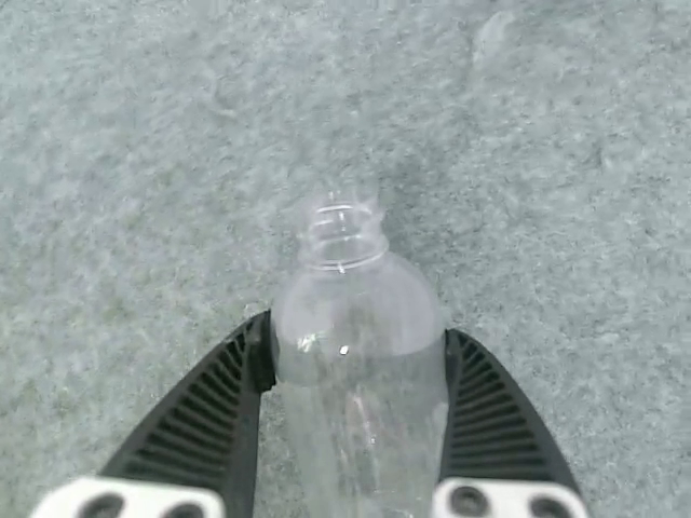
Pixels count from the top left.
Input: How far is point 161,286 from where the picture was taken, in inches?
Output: Approx. 9.0 inches
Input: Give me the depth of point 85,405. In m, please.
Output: Approx. 0.217 metres
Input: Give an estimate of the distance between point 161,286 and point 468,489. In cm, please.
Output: Approx. 18.8 centimetres
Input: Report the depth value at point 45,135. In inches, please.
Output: Approx. 10.1 inches
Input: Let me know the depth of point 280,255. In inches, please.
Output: Approx. 8.9 inches
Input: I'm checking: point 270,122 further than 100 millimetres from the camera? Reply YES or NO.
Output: YES
